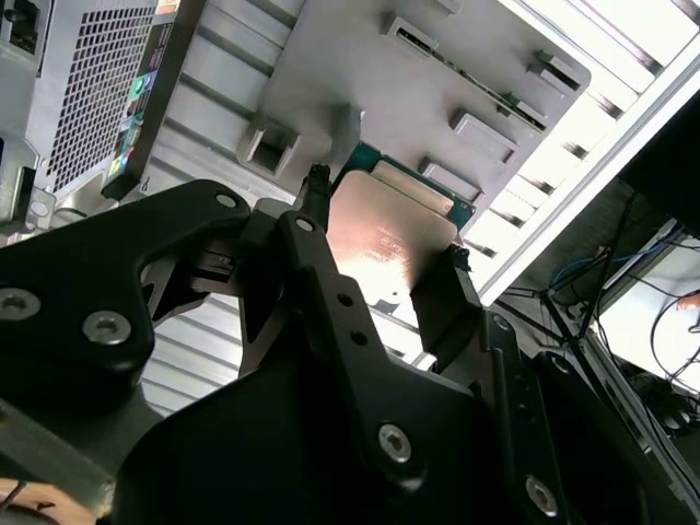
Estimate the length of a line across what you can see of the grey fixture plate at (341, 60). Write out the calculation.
True size ≈ 23.4 cm
Opposite edges: (271, 80), (560, 117)
Size in the image = √((560 - 271)² + (117 - 80)²) = 291 px
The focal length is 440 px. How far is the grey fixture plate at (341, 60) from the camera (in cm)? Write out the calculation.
Distance = focal length · true size / size in the image = 440 · 23.4 / 291 = 35.4 cm
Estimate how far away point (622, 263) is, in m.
1.188
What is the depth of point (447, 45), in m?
0.322
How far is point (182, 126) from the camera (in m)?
0.365
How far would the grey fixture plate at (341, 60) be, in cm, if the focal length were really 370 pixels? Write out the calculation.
Distance = focal length · true size / size in the image = 370 · 23.4 / 291 = 29.8 cm
